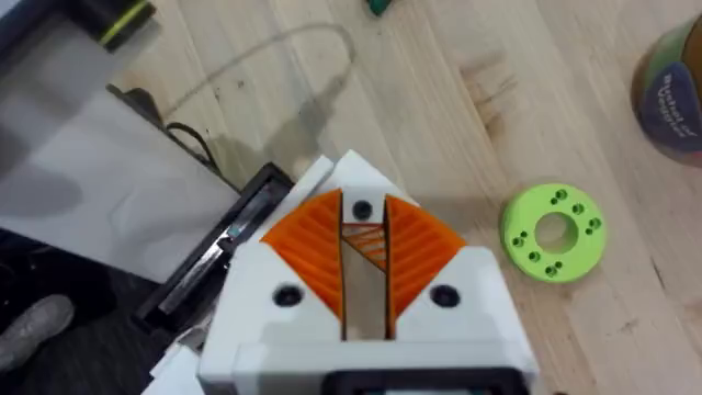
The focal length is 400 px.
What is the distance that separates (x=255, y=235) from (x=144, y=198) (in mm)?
55

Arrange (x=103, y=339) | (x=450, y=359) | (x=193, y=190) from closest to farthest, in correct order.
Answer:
(x=450, y=359), (x=193, y=190), (x=103, y=339)

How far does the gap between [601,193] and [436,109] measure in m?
0.171

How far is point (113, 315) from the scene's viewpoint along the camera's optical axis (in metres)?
1.330

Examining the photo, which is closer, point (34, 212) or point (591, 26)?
point (34, 212)

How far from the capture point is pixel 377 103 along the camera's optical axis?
38.4 cm

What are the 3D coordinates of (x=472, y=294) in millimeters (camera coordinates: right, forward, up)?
(33, 114, -29)

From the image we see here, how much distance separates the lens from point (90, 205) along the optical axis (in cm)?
14.2

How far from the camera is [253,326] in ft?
0.345

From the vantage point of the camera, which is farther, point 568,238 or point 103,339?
point 103,339

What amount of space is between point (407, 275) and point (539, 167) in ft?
0.982

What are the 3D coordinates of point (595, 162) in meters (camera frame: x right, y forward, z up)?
(0.221, 0.371, 0.027)

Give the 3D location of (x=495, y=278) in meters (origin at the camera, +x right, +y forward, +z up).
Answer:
(0.041, 0.119, -0.026)

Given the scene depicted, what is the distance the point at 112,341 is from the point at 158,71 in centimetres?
126.8

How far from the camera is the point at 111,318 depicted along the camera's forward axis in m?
1.329

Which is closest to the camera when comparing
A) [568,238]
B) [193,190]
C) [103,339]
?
[193,190]

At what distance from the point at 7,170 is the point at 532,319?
0.385 meters

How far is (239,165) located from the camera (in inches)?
15.32

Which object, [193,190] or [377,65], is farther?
[377,65]

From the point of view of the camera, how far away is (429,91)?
38.2 centimetres

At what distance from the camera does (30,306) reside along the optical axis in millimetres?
1322

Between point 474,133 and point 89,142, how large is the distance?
319 mm

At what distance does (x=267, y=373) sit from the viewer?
0.308ft
